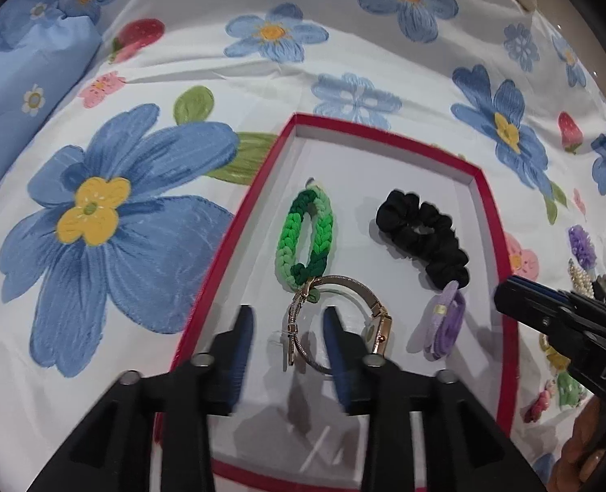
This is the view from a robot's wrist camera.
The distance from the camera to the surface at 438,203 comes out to 21 cm.
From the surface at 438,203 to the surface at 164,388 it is 24 cm.
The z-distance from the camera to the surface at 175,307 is 14 cm.
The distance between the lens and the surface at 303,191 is 18 cm.
